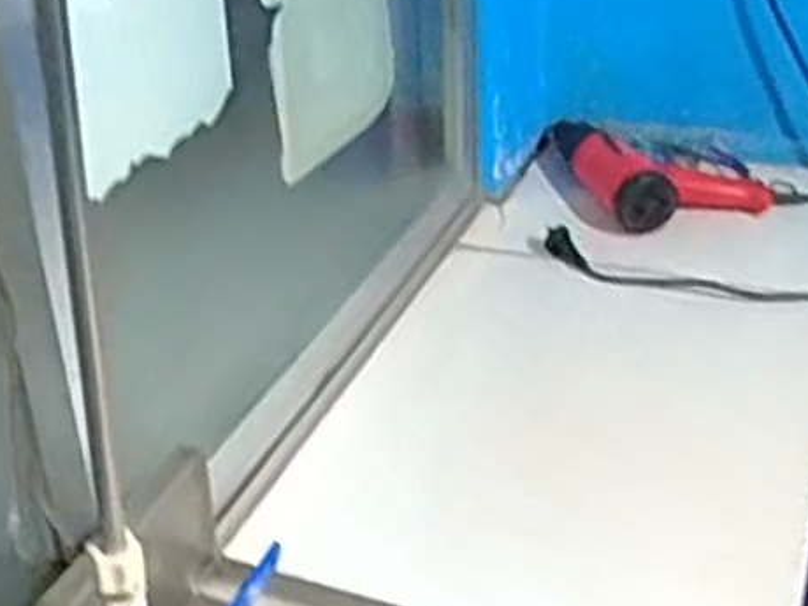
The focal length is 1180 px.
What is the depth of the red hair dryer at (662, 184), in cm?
142.7
